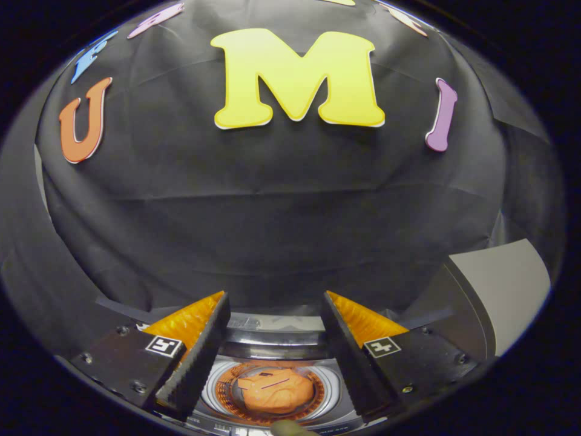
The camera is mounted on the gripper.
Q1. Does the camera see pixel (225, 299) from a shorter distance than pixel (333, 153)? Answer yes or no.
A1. Yes.

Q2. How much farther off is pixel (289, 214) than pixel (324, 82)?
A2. 183 millimeters.

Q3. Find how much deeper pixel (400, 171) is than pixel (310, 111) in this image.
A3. 103 millimeters.

